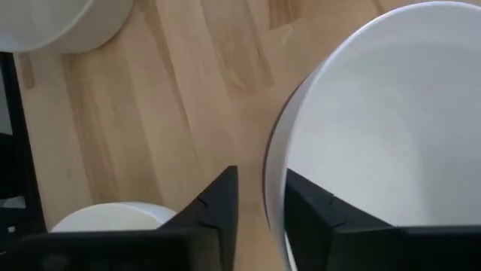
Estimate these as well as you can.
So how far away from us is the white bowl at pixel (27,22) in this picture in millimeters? 284
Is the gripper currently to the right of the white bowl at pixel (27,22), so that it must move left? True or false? True
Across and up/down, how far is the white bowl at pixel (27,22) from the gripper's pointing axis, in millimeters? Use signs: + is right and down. [-258, -78]
